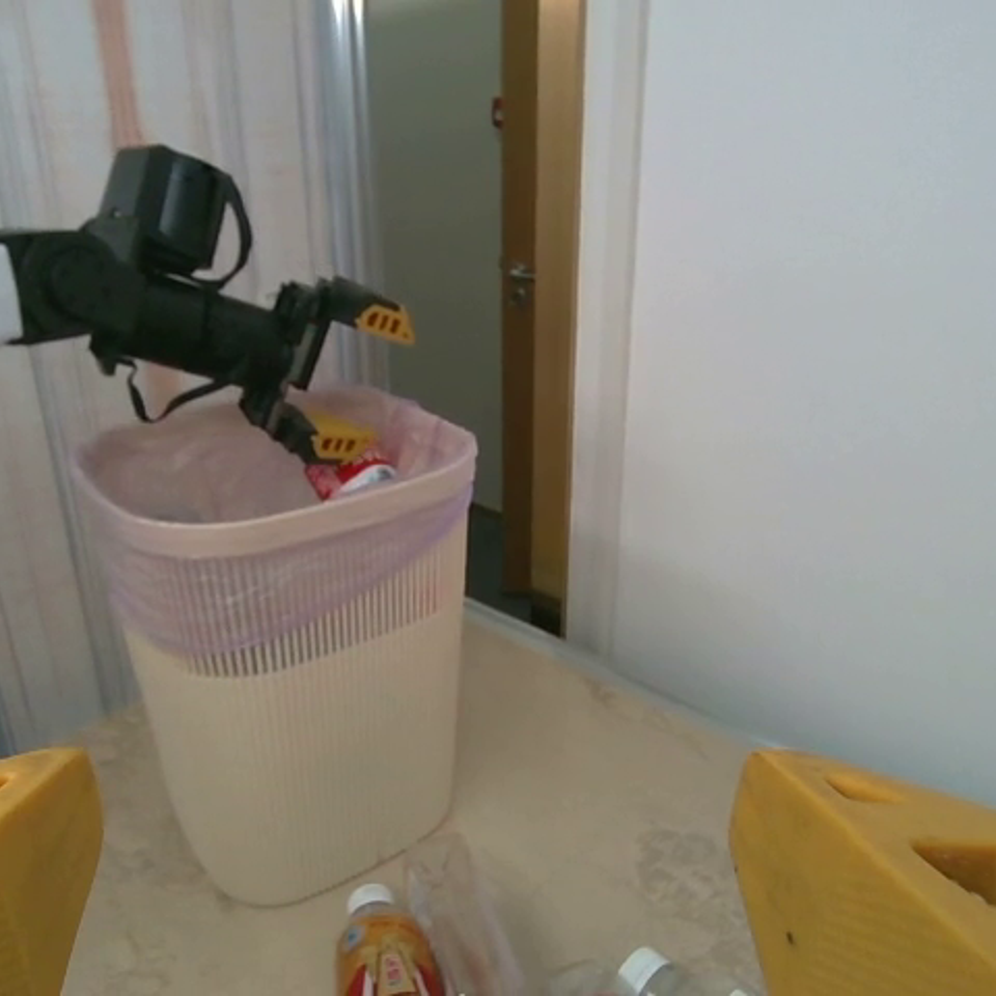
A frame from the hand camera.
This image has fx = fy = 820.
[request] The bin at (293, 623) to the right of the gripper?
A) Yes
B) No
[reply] B
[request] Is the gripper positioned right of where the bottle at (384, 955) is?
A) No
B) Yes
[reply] B
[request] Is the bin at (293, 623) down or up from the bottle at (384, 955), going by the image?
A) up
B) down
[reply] A
